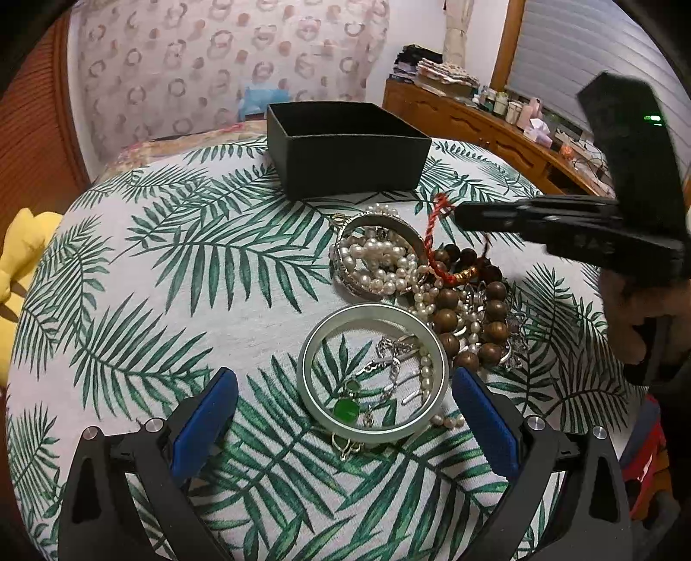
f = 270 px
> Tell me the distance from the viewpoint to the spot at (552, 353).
I'd estimate 14.5 centimeters.
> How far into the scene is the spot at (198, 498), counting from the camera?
Approximately 7.7 centimeters.
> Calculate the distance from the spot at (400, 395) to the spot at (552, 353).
Best guess: 12.5 centimeters.
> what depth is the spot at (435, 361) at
I'd estimate 12.3 centimeters.
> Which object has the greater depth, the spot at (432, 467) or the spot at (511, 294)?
The spot at (511, 294) is the farther one.
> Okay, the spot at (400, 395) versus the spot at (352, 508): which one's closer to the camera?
Going with the spot at (352, 508).
